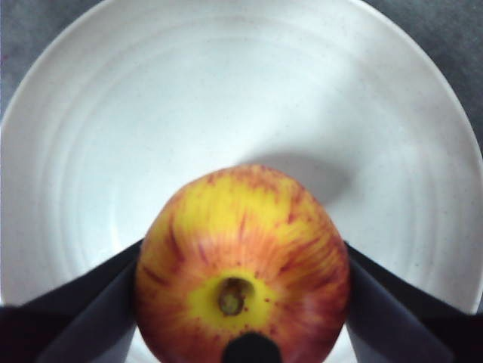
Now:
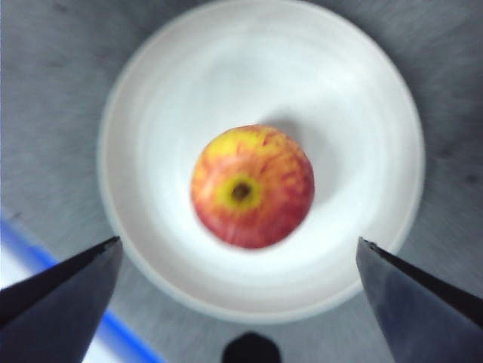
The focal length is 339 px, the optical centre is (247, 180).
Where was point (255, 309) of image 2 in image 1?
out of view
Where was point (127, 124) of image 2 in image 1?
[35, 155]
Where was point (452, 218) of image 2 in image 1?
out of view
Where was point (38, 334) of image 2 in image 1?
on the gripper
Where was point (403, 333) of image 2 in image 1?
on the gripper
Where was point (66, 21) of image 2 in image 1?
out of view
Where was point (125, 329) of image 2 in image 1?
out of view
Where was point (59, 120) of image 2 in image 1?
out of view
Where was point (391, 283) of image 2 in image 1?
on the gripper
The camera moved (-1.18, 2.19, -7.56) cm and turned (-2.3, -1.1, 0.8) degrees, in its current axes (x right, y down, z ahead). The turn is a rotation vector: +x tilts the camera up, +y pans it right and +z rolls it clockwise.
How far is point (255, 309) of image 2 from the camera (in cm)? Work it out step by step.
Match in image 1: out of view, so can't triangulate
Depth by eye ≈ 23.3 cm
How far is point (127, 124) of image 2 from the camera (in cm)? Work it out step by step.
Match in image 1: (35, 155)
Lens distortion: small
With the camera's turn undone = (35, 155) rotated by (2.3, 1.1, -0.8) degrees = (43, 145)
Shift in x = 43 - 127 = -84 px
Pixels from centre = 43 - 247 = -204 px
Depth = (focal length * move right - pixels from centre * move ahead) / shift = (339 * (-1.18) - (-204) * (-7.56)) / (-84) = (-400.02 - 1542.24) / (-84) = -1942.26 / (-84) = 23.1 cm
